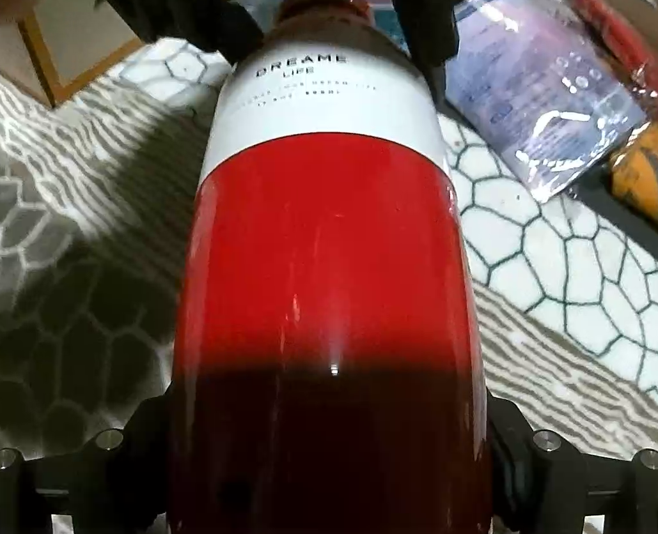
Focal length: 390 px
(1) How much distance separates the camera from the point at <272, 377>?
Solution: 0.065 m
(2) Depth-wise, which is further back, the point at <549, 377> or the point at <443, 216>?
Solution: the point at <549, 377>
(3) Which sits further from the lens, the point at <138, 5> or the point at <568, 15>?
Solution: the point at <568, 15>
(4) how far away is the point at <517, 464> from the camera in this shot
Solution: 0.070 m
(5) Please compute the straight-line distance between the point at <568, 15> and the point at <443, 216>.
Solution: 0.305 m
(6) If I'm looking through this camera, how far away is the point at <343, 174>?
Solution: 0.081 m
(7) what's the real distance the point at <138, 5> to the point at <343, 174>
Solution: 0.105 m
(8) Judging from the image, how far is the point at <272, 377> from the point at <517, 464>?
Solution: 0.055 m
